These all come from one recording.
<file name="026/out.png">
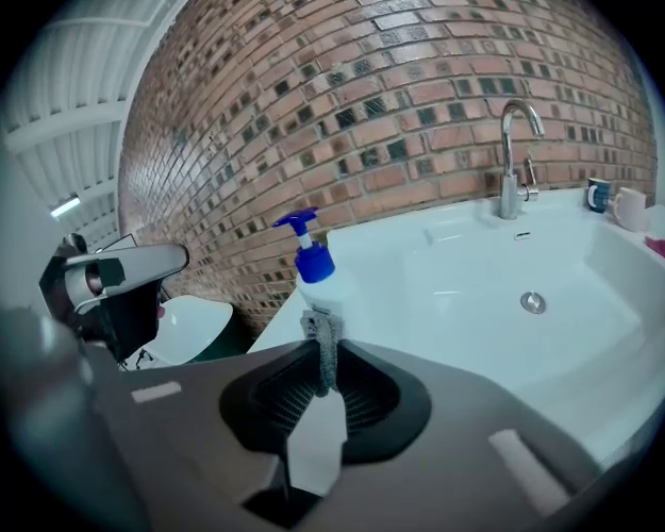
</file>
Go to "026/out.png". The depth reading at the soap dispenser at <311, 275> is 4.8 inches.
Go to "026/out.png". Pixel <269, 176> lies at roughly 18.2 inches from the camera.
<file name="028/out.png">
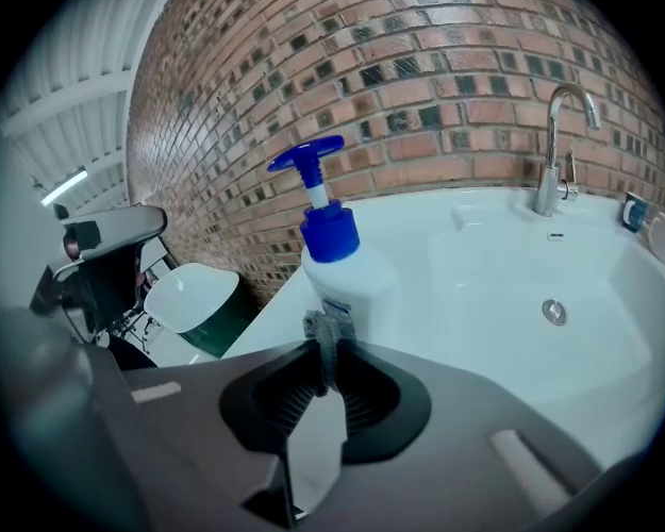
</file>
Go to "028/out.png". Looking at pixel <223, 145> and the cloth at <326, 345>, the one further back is pixel <223, 145>.
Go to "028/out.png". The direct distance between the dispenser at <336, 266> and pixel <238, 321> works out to 41.6 inches.
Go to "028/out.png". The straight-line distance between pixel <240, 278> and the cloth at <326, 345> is 46.8 inches.
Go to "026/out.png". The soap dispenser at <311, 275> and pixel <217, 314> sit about 46.8 inches from each other.
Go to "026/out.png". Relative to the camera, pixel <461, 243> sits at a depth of 11.5 inches.
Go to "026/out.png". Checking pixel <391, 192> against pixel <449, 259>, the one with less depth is pixel <449, 259>.
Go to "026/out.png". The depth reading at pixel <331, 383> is 3.9 inches.
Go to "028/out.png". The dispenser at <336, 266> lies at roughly 3.2 inches from the camera.
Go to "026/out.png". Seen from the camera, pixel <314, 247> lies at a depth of 4.8 inches.
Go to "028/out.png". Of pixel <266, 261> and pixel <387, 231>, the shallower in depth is pixel <387, 231>.
